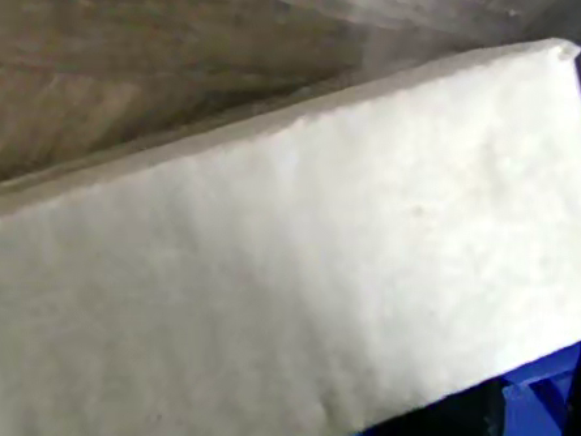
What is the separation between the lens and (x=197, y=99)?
15.6 centimetres

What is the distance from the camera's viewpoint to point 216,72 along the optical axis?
15.2cm

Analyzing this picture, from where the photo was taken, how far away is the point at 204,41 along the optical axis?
144 millimetres

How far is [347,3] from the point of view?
0.500 feet

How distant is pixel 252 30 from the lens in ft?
0.485

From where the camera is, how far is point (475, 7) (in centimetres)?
16.9

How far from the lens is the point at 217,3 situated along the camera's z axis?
0.455ft

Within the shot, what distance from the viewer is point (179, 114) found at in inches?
6.19

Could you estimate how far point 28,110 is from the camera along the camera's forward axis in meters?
0.140
